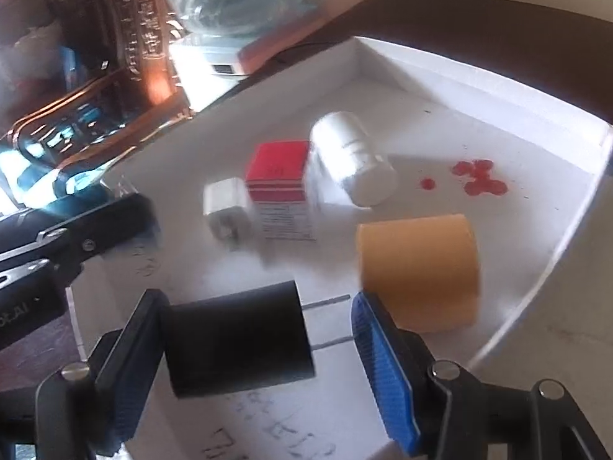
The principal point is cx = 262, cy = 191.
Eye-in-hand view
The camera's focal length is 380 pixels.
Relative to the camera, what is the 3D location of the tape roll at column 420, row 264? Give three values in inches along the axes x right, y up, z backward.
2.4, -1.0, -5.3
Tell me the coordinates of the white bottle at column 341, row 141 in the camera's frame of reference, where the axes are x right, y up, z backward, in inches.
1.9, 1.2, -8.8
